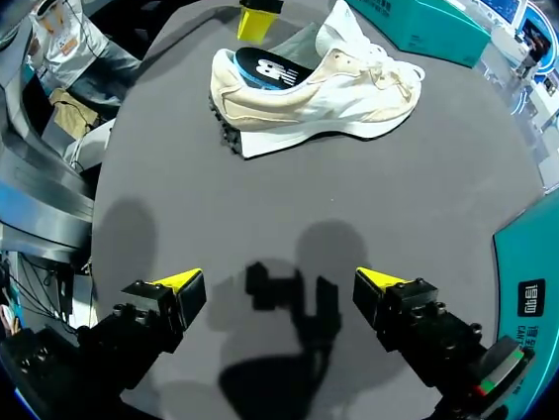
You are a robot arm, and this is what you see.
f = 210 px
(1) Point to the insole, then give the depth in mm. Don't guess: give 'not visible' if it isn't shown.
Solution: [273, 68], 170 millimetres
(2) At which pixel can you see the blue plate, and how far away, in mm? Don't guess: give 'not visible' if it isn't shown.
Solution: not visible
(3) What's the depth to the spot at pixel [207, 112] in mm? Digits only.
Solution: 275
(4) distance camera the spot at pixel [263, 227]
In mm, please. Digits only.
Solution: 223
